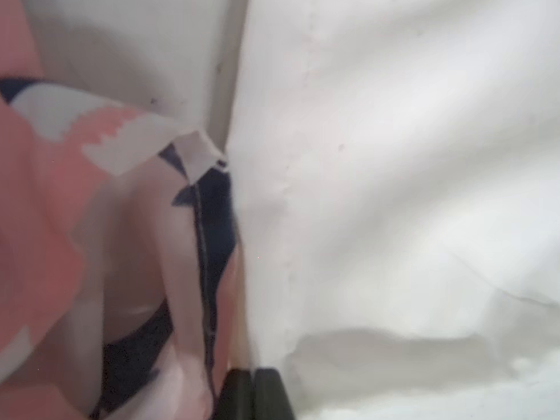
Estimate depth: the surface at (398, 410). (in mm)
Close to 162 millimetres.

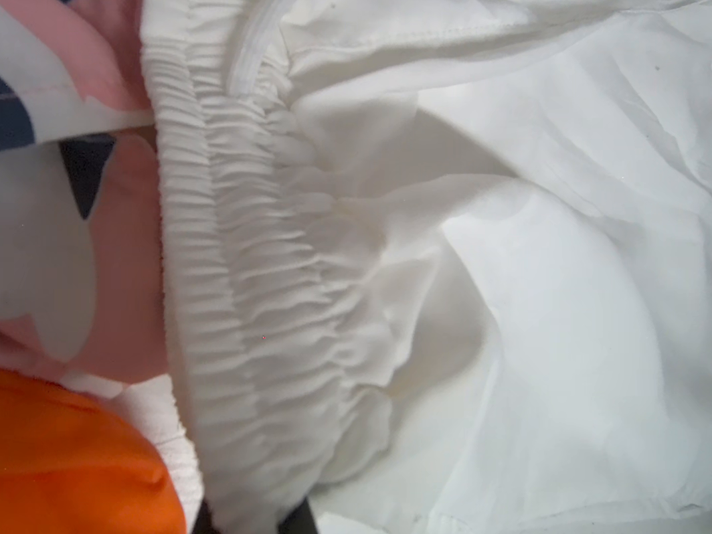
Estimate depth: the surface at (706, 276). (in mm)
Close to 360 millimetres.

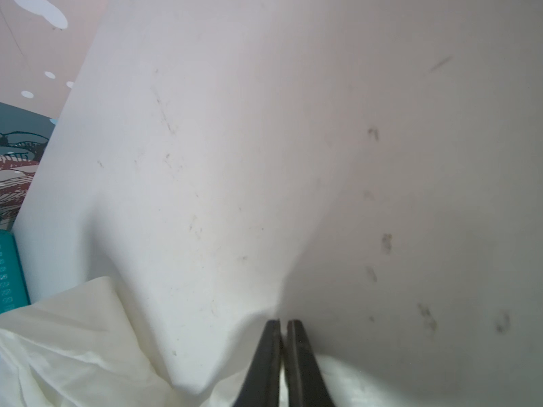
Estimate depth: the surface at (437, 41). (in mm)
Close to 64 millimetres.

